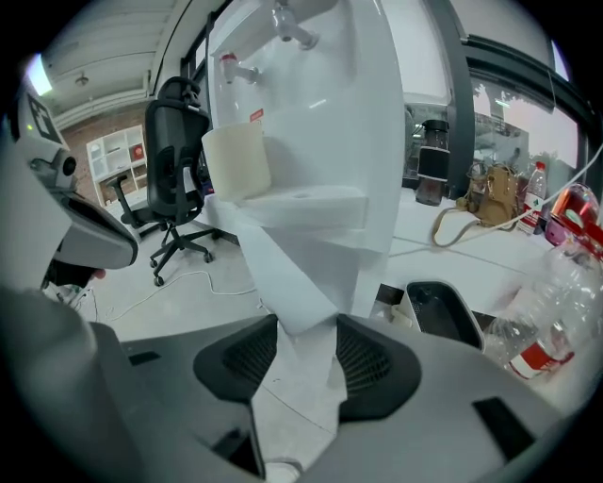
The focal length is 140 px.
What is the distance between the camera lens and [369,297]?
0.22 m

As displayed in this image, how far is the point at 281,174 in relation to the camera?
198 millimetres

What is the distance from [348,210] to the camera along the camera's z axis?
13.0 cm

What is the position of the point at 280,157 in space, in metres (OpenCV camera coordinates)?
(-0.034, -0.126, 0.185)

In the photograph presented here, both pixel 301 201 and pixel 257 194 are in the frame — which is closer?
pixel 301 201

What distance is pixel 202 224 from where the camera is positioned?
1438mm

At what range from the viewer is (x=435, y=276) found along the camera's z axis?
35.2 centimetres

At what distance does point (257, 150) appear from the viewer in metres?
0.16

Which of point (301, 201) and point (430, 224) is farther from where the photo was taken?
point (430, 224)

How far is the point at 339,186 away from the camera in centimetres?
15.7

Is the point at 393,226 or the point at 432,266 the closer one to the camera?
the point at 393,226

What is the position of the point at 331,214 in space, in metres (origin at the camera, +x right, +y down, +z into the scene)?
(0.027, -0.030, 0.138)

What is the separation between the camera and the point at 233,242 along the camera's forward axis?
1089 mm

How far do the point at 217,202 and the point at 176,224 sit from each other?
0.33m

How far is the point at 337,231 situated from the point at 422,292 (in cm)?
39.6

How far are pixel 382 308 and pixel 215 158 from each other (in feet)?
2.11

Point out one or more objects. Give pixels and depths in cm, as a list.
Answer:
- dispenser (358, 124): 11.2 cm

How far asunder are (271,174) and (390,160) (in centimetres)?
16.9
